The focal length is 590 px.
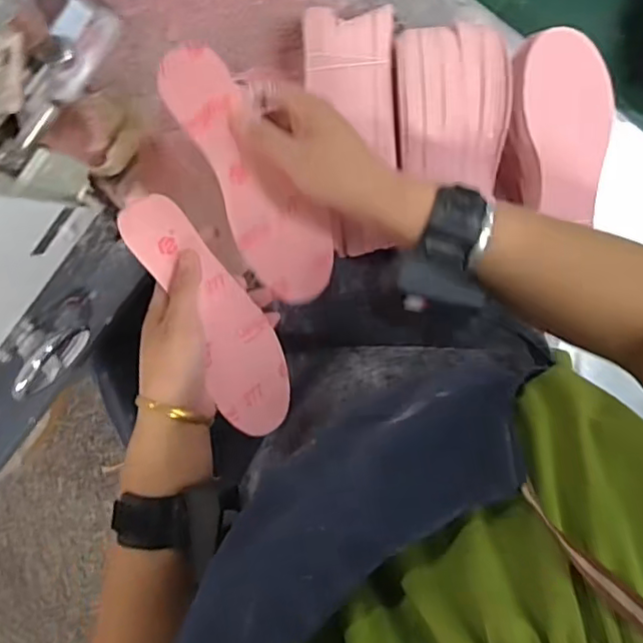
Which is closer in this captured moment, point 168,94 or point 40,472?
point 168,94

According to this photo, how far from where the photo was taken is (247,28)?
1.887 feet

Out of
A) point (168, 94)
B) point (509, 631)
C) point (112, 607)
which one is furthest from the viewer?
point (168, 94)

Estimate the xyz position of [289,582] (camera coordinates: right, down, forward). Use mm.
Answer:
(-14, 118, 268)

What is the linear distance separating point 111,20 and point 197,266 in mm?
212

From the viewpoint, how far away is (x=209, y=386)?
45.6 centimetres

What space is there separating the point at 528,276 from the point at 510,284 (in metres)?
0.015

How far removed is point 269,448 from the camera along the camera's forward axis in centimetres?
53.3

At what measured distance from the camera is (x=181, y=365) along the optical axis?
1.407ft

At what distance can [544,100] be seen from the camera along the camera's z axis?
505mm

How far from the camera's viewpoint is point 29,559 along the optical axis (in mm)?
1375

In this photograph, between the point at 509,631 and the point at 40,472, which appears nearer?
the point at 509,631

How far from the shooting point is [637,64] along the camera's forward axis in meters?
0.599

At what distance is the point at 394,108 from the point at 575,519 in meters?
0.395

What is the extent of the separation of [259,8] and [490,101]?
0.791ft

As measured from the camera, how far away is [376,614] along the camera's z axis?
0.253 meters

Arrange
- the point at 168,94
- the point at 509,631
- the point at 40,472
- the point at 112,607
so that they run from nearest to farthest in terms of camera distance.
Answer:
the point at 509,631 < the point at 112,607 < the point at 168,94 < the point at 40,472

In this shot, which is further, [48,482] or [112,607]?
[48,482]

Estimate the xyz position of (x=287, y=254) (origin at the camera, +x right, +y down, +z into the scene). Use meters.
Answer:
(-0.027, -0.053, 0.470)

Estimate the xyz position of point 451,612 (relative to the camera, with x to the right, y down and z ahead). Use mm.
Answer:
(53, 118, 239)

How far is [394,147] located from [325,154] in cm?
13.3

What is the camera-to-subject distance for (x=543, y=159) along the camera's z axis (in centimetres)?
51.6

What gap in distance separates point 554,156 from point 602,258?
152 millimetres
